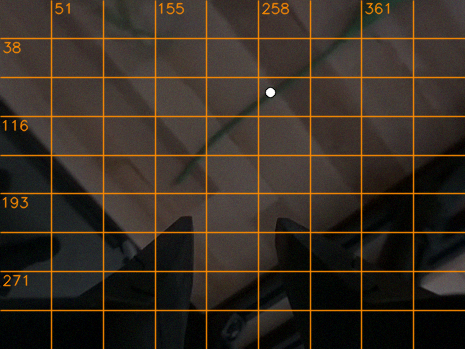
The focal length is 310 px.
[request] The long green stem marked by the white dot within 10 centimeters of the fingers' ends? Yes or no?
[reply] No
